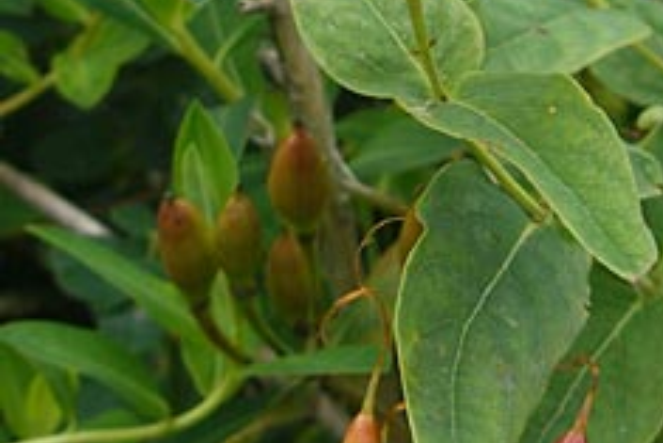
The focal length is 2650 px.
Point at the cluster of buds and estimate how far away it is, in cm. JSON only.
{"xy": [246, 244], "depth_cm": 35.4}
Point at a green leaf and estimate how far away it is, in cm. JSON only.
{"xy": [481, 334], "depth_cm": 29.4}
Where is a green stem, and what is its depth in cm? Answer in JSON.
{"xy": [438, 83], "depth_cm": 31.2}
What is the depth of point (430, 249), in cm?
30.0
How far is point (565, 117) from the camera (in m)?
0.300
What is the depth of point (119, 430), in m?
0.378
